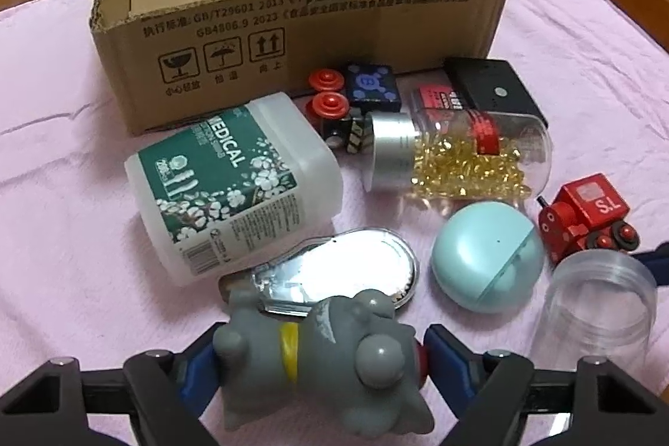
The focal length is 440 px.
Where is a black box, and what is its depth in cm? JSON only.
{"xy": [500, 90], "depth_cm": 25.2}
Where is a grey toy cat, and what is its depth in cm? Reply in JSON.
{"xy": [330, 361], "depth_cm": 12.6}
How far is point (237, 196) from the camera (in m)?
0.168
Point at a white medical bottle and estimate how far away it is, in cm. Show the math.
Pixel: (234, 186)
Edge pixels: (146, 230), (329, 150)
Apparent size = sqrt((329 - 146)^2 + (230 - 150)^2) = 200 px
Real size ≈ 8.1 cm
Distance from the camera = focal length * real size / apparent size = 440 * 8.1 / 200 = 17.8 cm
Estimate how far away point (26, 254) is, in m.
0.189
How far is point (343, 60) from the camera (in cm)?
24.9
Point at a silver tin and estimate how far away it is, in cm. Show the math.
Pixel: (335, 267)
Edge pixels: (219, 282), (418, 265)
Apparent size = sqrt((418 - 219)^2 + (282 - 265)^2) = 200 px
Real size ≈ 8.7 cm
Distance from the camera = focal length * real size / apparent size = 440 * 8.7 / 200 = 19.1 cm
